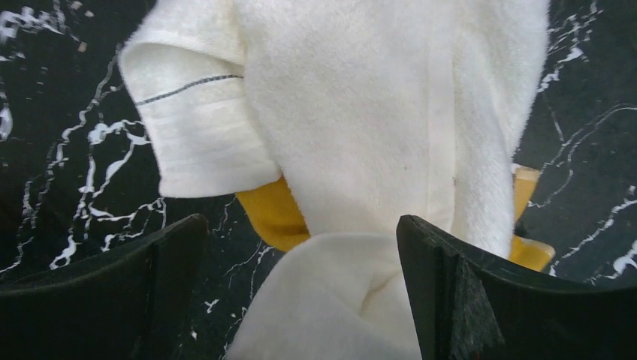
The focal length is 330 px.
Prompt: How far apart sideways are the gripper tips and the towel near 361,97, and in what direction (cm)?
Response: Right by 3.1 cm

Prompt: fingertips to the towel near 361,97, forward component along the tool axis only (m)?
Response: 0.056 m

